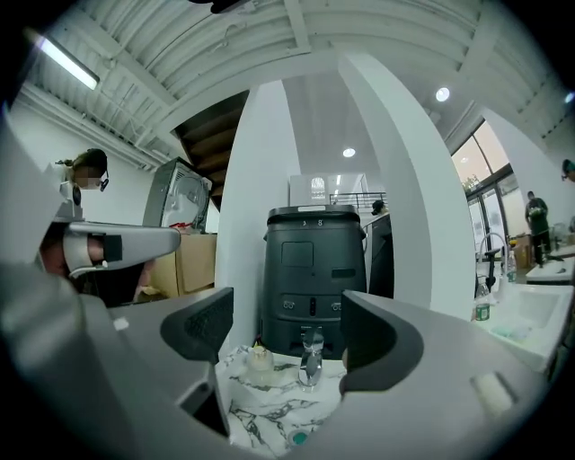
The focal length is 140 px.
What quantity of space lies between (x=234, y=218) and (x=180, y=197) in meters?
0.966

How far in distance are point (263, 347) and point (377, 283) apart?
32.00 inches

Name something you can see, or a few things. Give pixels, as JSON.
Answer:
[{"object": "marble-patterned sink counter", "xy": [269, 405]}, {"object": "chrome faucet", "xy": [312, 355]}, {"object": "small pale bottle", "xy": [260, 357]}]

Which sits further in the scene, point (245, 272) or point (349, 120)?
point (349, 120)

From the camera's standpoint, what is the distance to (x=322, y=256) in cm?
63.5

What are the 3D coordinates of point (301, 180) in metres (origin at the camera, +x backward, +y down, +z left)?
(-1.874, -0.647, -0.185)

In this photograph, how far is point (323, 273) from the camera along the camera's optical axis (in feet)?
2.017

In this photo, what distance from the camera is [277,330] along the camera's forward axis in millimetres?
588

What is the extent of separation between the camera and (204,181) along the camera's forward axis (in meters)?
1.503

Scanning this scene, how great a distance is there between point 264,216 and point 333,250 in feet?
2.166

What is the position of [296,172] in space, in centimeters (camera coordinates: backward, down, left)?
(-258.6, -104.1, -15.1)

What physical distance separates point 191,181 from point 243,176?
97.1 centimetres

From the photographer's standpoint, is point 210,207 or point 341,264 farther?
point 210,207

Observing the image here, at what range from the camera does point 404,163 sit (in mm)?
353

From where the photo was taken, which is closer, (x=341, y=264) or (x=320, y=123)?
(x=341, y=264)

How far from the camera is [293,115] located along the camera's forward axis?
3.725 m

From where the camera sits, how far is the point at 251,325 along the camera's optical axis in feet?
2.553

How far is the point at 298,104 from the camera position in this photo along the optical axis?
3.380 m
